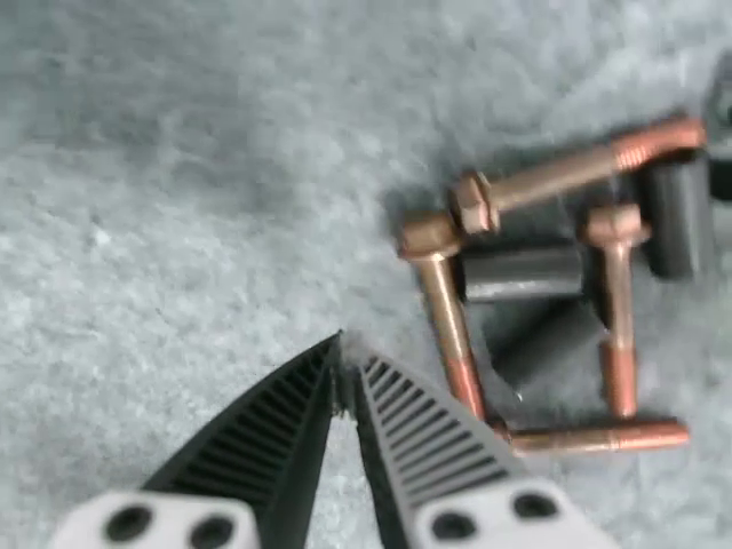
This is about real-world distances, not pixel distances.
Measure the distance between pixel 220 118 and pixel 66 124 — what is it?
4.5 cm

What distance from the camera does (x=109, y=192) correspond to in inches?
6.19

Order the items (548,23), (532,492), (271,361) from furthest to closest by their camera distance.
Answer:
1. (271,361)
2. (548,23)
3. (532,492)

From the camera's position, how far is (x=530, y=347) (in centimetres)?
16.2

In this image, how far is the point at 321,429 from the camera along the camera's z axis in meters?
0.11

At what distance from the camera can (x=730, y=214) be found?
159mm

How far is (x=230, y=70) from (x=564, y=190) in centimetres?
10.2

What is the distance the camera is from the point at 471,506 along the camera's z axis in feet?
0.24

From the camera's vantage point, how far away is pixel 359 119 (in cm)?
15.1

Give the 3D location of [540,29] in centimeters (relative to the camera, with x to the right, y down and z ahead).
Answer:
(4.8, -6.8, 14.3)

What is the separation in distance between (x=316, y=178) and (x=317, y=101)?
0.02m

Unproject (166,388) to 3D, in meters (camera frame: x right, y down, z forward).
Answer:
(-0.069, 0.039, 0.178)

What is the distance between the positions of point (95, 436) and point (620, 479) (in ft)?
0.62

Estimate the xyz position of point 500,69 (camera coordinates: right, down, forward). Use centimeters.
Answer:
(3.8, -5.8, 14.7)

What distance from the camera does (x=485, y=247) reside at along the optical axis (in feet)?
0.52

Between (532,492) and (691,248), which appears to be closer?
(532,492)

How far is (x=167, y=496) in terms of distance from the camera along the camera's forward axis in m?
0.08

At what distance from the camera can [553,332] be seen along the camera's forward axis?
160 mm

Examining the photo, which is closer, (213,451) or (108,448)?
(213,451)

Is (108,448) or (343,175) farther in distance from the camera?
(108,448)

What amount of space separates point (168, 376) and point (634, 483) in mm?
171

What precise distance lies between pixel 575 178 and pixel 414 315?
64 millimetres

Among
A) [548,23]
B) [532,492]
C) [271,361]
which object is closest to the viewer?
[532,492]
